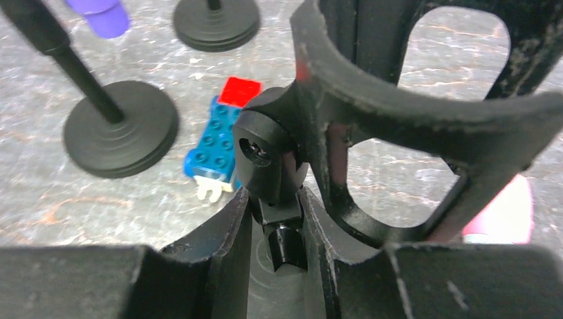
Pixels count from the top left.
What depth does the camera see the point at <83, 54> at?
Options: 109mm | 351mm | 161mm | 238mm
351mm
is the point at <465, 143> nearer to camera compared to the point at <317, 301>
Options: Yes | No
Yes
Verify: the point at <230, 152> has smaller depth from the camera than the point at <310, 253>.
Options: No | Yes
No
Which of the point at <172, 27> or the point at <114, 183> is the shorter distance from the camera?
Options: the point at <172, 27> | the point at <114, 183>
the point at <114, 183>
